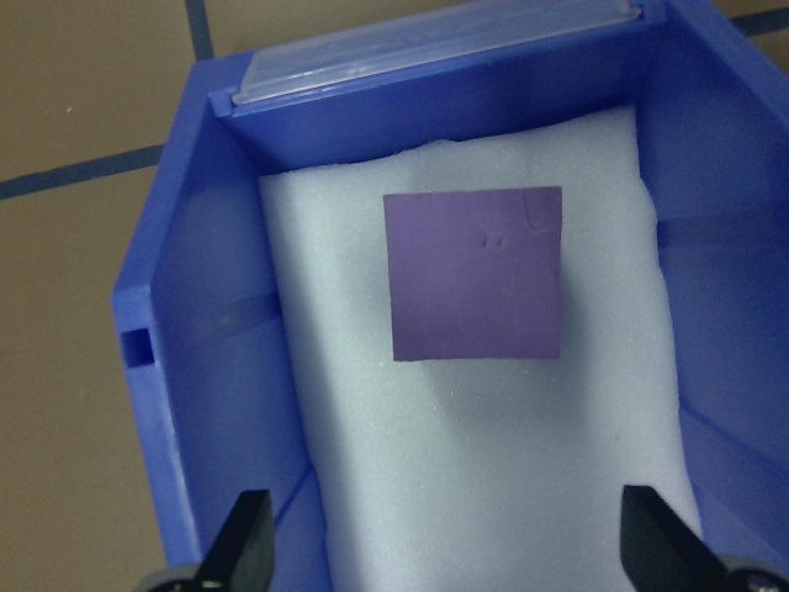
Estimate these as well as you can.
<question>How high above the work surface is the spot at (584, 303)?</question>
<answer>Around 3.2cm</answer>
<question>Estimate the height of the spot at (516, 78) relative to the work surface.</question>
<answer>Around 5.5cm</answer>
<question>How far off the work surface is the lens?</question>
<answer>Around 28.7cm</answer>
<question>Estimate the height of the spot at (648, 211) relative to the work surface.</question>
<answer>Around 3.3cm</answer>
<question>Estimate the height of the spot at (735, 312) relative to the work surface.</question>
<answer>Around 8.3cm</answer>
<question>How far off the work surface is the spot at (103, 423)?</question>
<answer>Around 0.0cm</answer>
